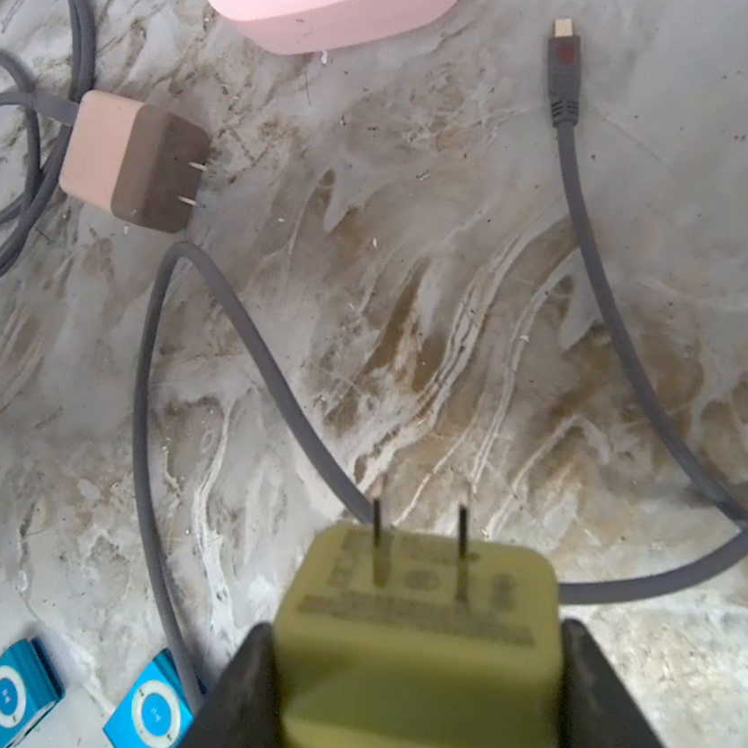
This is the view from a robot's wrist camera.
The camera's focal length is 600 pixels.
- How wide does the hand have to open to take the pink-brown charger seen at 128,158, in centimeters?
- around 4.7 cm
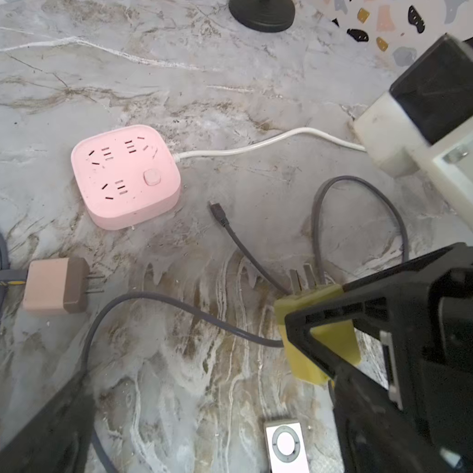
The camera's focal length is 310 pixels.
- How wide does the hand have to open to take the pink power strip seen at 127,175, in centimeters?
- around 9.8 cm
